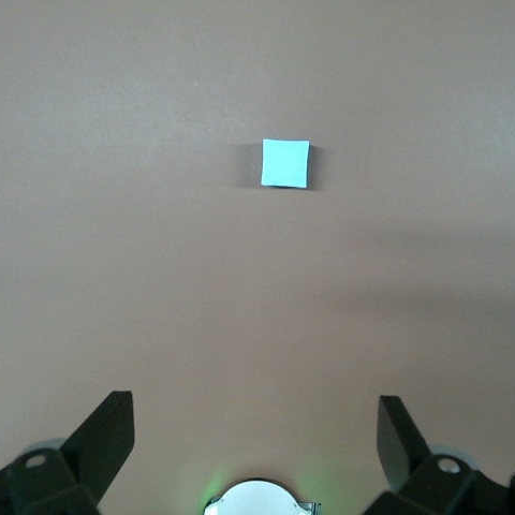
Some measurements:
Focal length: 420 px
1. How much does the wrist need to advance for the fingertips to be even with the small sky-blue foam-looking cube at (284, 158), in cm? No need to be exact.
approx. 39 cm
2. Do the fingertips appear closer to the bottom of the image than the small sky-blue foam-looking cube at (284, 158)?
yes
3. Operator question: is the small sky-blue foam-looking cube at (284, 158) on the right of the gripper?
yes
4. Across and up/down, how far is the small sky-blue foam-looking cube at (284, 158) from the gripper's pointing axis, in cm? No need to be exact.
right 1 cm, up 16 cm
